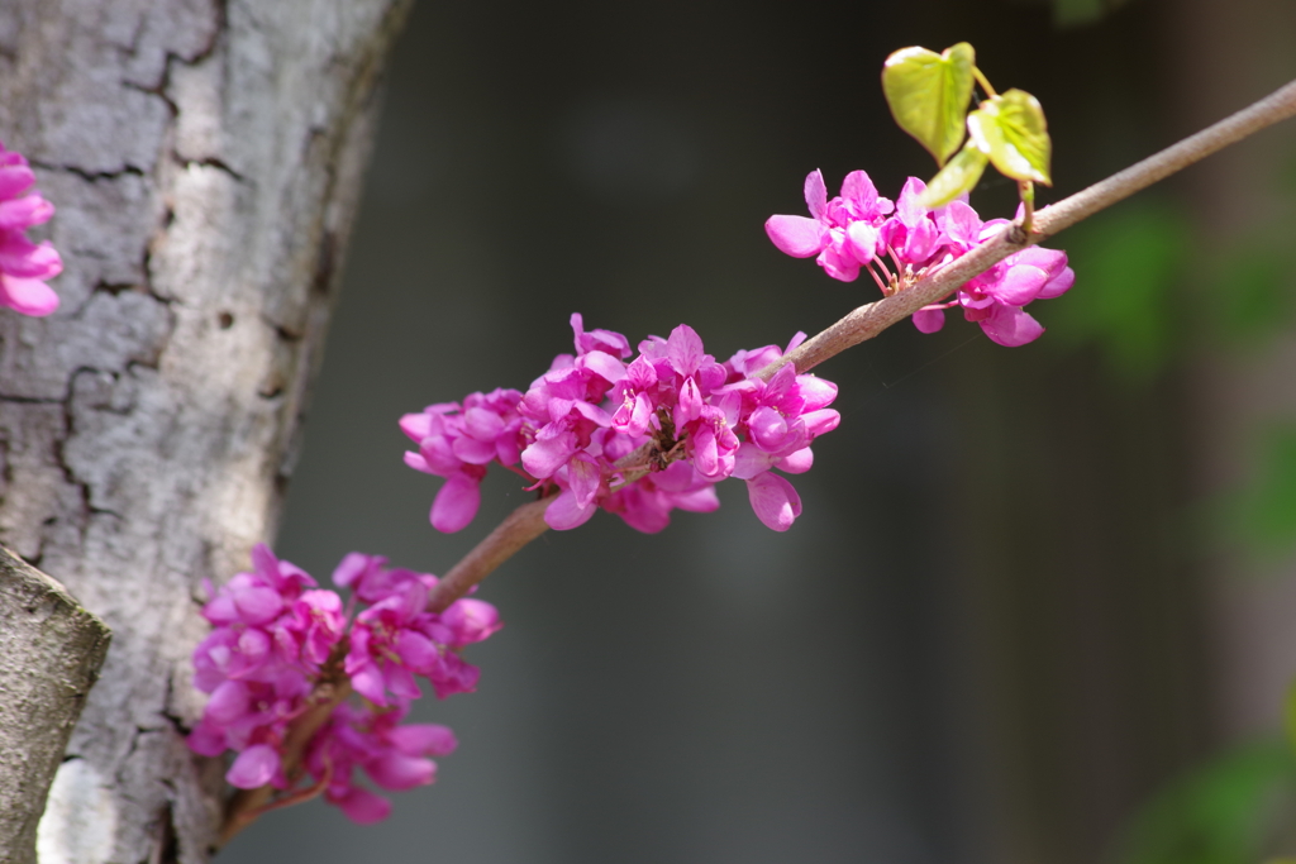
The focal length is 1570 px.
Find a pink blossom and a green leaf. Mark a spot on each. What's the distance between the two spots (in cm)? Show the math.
Pink blossom: at (916, 252), depth ≈ 23.3 cm
Green leaf: at (930, 95), depth ≈ 21.2 cm
Offset in the image plane ≈ 1.9 cm
Depth offset = 23.3 − 21.2 = 2.1 cm
Total distance = √(offset in the image plane² + depth offset²) = √(1.9² + 2.1²) = 2.8 cm
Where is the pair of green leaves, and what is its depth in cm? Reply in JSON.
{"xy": [948, 114], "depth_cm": 21.2}
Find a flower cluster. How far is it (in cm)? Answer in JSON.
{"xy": [630, 434], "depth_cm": 21.6}
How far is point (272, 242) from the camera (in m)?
0.32
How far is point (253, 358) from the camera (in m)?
0.32
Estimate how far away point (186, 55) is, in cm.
31.4
